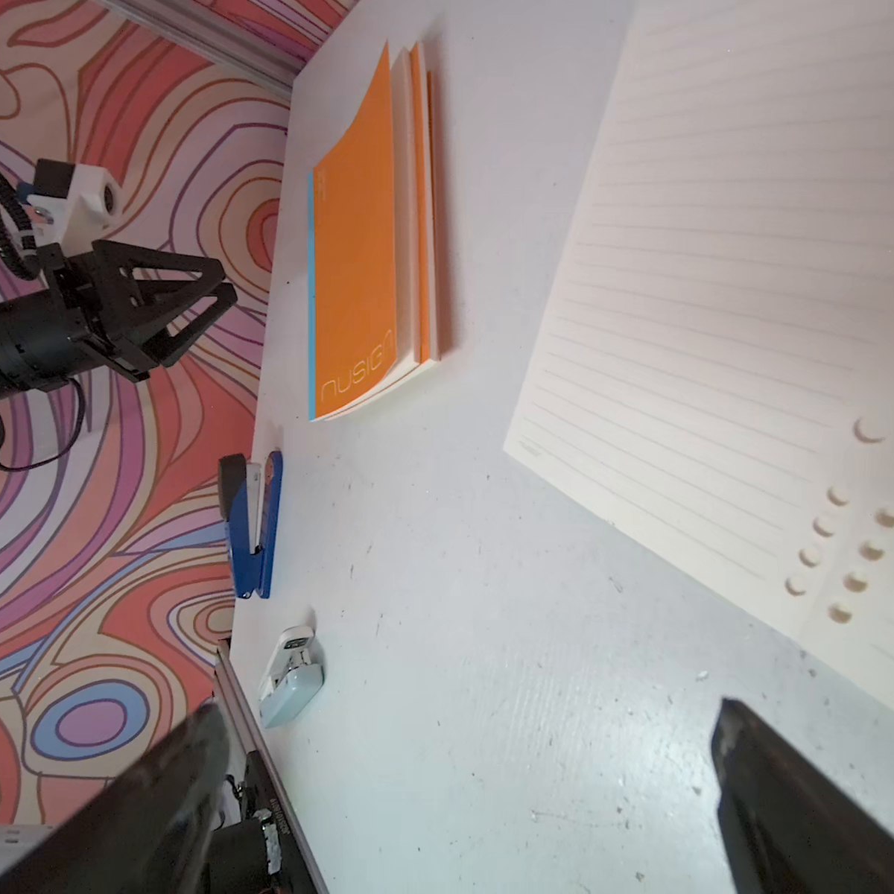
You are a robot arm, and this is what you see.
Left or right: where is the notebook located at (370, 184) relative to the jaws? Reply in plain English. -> Left, as far as I can tell.
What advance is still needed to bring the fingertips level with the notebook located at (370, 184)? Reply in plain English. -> 0.345 m from the fingertips.
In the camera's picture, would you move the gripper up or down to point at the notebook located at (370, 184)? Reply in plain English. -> Go up to aim at the notebook located at (370, 184).
